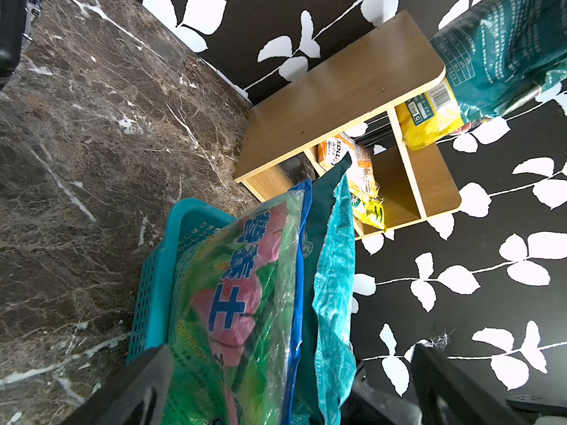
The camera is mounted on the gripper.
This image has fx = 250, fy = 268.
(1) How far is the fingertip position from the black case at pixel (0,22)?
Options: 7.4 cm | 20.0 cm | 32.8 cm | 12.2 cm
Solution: 32.8 cm
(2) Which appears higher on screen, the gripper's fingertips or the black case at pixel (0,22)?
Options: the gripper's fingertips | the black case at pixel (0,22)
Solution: the black case at pixel (0,22)
